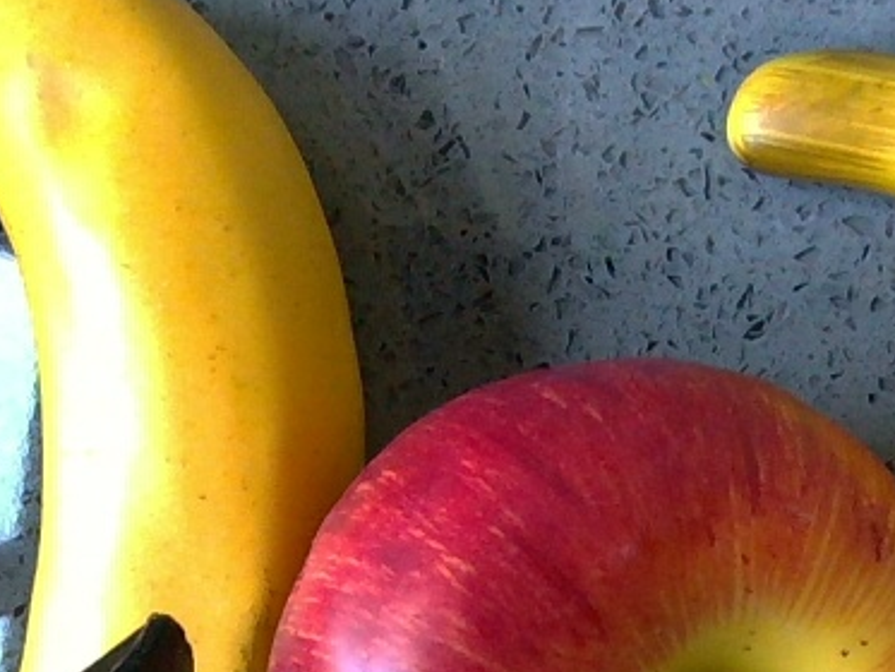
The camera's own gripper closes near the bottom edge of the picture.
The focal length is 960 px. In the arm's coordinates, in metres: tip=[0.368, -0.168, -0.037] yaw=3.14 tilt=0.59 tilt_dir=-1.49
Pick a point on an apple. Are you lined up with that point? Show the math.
Apple: at (509, 584)
Going straight down, the gripper lands at: (567, 651)
Error right in the image ≈ -0.005 m
Error up in the image ≈ 0.009 m
Image right, in the arm's axes = (cos(yaw), sin(yaw)) = (cos(3.14), sin(3.14)) = (-1.000, 0.002)
Image up, in the arm's axes = (-sin(yaw), cos(yaw)) = (-0.002, -1.000)
Move = error right * image right + error up * image up = -0.005 * (-1.000, 0.002) + 0.009 * (-0.002, -1.000) = (0.005, -0.009) m
Goal = tip + move = (0.368, -0.168) + (0.005, -0.009) = (0.373, -0.177) m
Distance to move = sqrt(0.005^2 + (-0.009)^2) = 0.010 m
Lined up (within 0.02 m)? 0.010 < 0.02, so yes
